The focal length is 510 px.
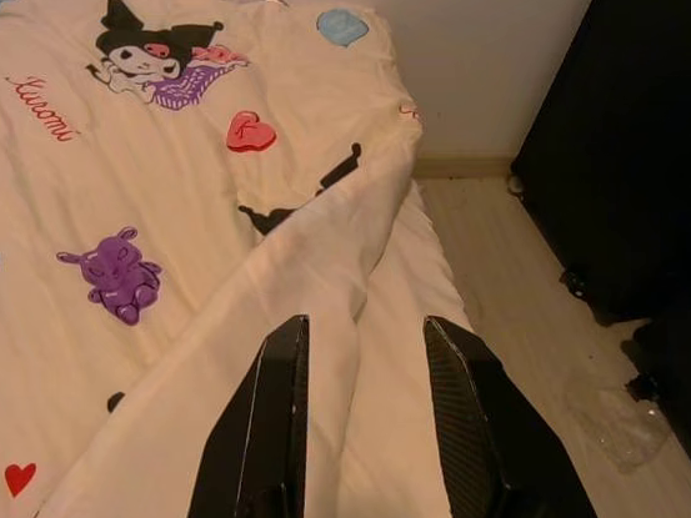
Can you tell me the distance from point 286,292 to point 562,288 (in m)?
0.856

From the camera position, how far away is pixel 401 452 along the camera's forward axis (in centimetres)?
41.6

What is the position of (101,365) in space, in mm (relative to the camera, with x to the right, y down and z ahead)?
(-209, 91, 428)

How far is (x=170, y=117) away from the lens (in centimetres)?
68.1

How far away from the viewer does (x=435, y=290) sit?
0.532m

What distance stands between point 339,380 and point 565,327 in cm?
77.4

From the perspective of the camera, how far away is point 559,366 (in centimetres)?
99.5

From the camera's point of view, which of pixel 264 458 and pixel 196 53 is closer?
pixel 264 458

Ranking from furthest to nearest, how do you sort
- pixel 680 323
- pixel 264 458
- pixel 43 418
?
pixel 680 323 → pixel 43 418 → pixel 264 458

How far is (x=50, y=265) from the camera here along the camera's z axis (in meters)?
0.489

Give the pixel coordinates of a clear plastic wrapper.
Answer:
[615,415]

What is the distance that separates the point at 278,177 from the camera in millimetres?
628

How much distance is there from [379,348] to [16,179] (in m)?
0.438

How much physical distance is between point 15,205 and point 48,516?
349 mm

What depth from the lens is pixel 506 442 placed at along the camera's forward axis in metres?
0.074

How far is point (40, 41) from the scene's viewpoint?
731mm

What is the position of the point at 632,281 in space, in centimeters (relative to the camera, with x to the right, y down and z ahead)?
(52.0, 4.1, 94.9)

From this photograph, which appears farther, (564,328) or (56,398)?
(564,328)

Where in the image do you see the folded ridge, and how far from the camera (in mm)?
(333, 331), 453 mm
